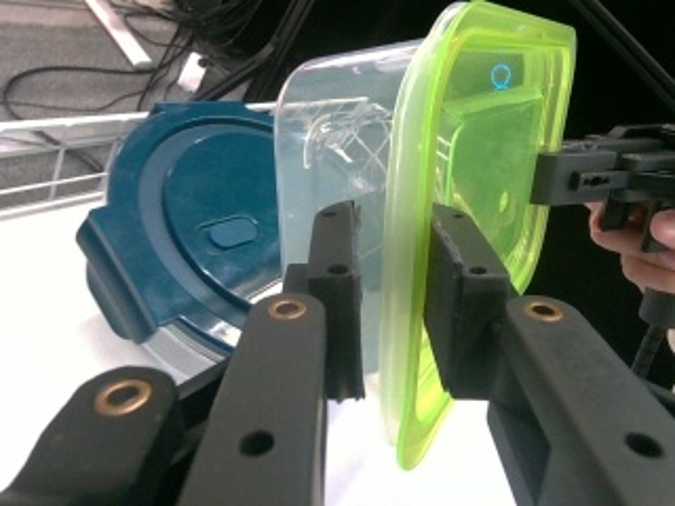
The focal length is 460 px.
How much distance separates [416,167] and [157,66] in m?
1.858

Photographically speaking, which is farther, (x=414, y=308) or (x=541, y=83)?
(x=541, y=83)

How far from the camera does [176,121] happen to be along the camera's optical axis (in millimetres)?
217

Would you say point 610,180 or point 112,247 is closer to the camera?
point 112,247

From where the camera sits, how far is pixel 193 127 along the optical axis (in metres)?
0.223

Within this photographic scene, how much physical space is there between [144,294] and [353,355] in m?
0.103

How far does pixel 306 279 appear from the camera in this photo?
93mm

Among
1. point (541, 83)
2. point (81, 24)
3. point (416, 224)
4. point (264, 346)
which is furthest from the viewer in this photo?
point (81, 24)

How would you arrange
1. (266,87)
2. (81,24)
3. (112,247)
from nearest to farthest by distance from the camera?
(112,247)
(266,87)
(81,24)

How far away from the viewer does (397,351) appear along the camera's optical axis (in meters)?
0.106

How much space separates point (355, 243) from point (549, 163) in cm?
14.0

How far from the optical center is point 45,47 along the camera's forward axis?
59.09 inches

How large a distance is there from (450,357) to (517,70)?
14.0 cm

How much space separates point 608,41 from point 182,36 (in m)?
1.541

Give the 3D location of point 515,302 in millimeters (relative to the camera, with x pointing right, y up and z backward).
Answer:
(32, -9, -80)

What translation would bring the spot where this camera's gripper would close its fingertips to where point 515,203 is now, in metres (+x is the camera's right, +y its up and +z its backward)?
(0.067, 0.025, -0.095)

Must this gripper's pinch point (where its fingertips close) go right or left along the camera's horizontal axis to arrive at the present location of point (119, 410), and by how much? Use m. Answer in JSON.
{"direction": "left", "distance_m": 0.043}

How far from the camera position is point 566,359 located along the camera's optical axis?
6.5 centimetres

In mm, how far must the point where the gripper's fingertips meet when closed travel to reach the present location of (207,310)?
88

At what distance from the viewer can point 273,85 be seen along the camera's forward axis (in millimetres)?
1448

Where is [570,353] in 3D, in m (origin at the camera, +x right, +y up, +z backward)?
(0.035, -0.015, -0.066)

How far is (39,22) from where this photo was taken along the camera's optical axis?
5.091ft

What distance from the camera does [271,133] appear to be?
252 millimetres

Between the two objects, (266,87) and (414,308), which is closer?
(414,308)

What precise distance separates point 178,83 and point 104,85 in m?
0.235

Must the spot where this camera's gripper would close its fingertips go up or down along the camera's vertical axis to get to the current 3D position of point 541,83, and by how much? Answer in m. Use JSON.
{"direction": "up", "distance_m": 0.074}

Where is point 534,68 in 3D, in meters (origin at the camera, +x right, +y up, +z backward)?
(0.082, 0.076, -0.185)
